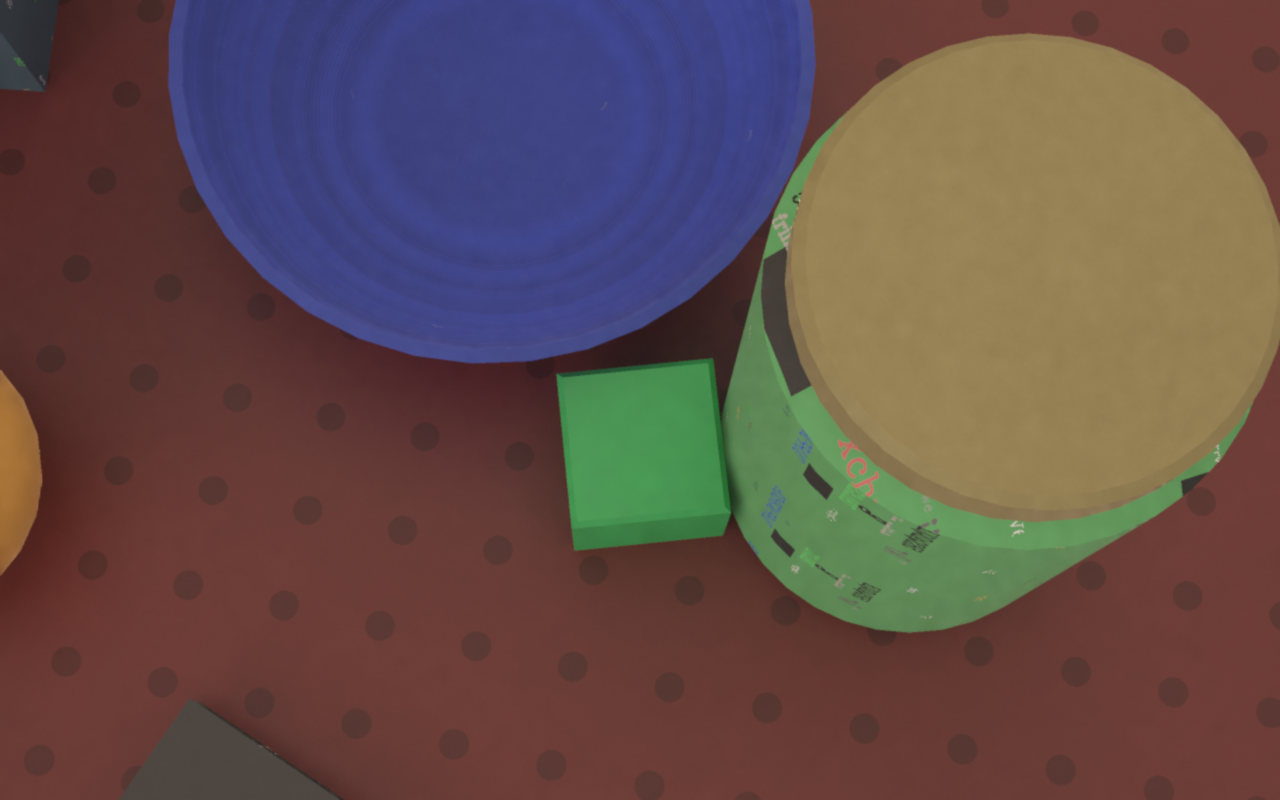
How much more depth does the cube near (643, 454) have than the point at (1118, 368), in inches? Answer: 4.6 in
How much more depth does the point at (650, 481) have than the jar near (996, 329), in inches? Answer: 4.5 in
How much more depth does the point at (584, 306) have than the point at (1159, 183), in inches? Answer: 5.3 in
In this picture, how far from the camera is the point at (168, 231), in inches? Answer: 18.2 in
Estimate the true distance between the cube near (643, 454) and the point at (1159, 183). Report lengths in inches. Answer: 5.7 in
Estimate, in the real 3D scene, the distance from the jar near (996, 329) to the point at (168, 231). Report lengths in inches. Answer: 9.2 in
